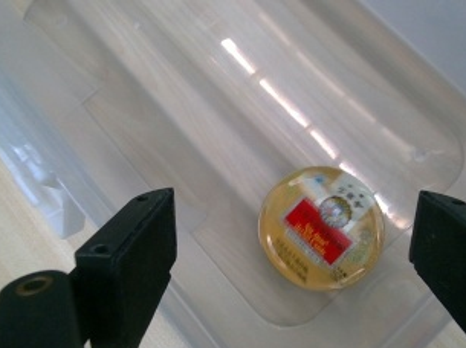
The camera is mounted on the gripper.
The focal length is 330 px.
**Question:** is the round herbal candy tin over 0.1 metres wide
Yes or no?
**Answer:** No.

